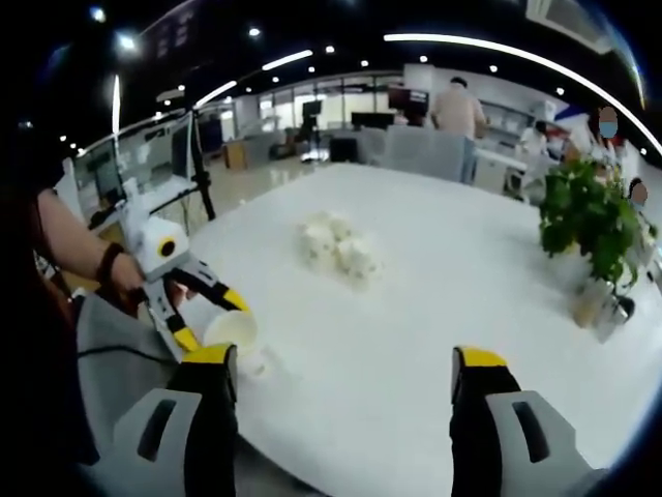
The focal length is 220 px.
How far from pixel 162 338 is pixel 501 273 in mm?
729

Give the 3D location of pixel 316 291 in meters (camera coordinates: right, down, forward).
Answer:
(-0.047, 0.072, 0.399)

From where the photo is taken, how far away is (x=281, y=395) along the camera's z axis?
236mm

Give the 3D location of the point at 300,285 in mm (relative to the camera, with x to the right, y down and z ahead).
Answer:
(-79, 63, 414)

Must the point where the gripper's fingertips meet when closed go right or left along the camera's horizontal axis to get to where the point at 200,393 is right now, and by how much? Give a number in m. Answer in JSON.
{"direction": "left", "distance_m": 0.061}

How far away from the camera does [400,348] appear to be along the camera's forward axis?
0.293 meters

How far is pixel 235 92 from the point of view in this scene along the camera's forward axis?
14.675 ft

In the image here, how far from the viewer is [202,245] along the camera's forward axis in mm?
545

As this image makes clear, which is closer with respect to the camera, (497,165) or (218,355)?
(218,355)

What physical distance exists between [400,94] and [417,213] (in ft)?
8.704

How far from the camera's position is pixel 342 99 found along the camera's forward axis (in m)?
4.773

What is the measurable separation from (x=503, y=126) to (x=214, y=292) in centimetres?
525.3

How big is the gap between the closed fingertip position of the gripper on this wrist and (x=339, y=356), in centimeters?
18.5

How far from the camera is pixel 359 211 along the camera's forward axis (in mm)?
674

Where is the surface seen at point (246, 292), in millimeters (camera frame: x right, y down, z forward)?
(-186, 79, 397)

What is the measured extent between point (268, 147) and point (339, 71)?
281.1cm

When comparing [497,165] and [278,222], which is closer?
[278,222]

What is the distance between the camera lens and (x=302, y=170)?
4182 mm

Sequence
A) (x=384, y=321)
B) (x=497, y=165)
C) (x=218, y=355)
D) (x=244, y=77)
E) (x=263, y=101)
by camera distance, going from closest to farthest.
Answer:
1. (x=218, y=355)
2. (x=384, y=321)
3. (x=497, y=165)
4. (x=244, y=77)
5. (x=263, y=101)

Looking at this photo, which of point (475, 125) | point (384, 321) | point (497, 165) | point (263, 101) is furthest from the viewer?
point (263, 101)

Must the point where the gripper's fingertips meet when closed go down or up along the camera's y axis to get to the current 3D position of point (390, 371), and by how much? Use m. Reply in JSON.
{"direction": "down", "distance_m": 0.107}

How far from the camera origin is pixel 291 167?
4.502m

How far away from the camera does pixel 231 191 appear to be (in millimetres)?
3499

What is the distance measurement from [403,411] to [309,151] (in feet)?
18.199

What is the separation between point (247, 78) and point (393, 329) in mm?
6535

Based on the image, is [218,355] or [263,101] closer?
[218,355]

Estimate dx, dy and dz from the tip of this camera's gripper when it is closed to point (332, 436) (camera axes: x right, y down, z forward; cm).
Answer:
(-2.2, 16.1, 6.3)
